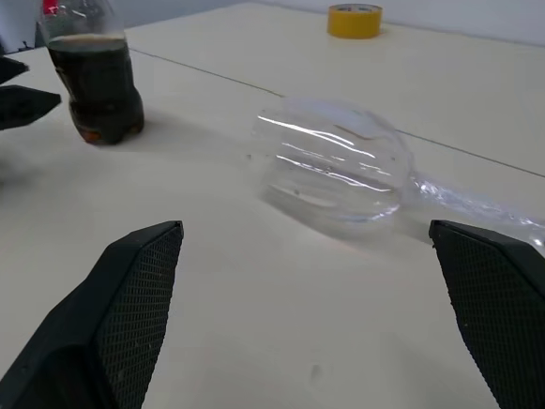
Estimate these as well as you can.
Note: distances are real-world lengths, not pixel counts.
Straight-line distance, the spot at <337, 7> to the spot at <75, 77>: 45 cm.
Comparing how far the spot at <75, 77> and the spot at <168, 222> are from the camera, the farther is the spot at <75, 77>.
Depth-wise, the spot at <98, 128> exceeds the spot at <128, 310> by 24 cm.
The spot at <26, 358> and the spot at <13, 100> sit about 25 cm from each other.
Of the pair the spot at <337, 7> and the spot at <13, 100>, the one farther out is the spot at <337, 7>.
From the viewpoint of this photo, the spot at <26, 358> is 6 cm away.
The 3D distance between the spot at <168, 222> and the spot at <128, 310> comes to 4 cm.
